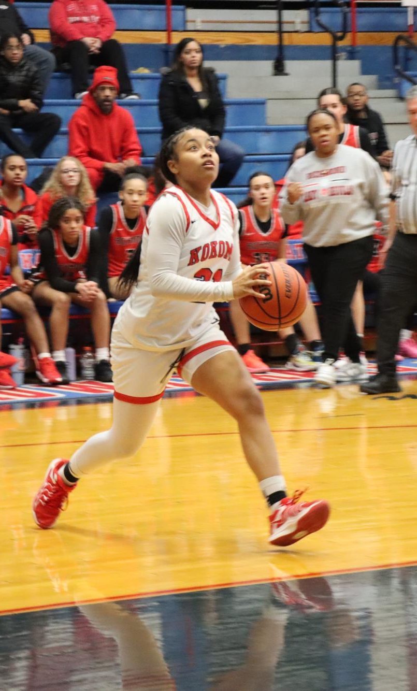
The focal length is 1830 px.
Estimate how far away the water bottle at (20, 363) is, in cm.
1350.8
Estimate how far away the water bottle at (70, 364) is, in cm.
1360.9
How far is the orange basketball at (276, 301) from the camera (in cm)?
668.2
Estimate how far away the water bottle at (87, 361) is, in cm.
1364.3
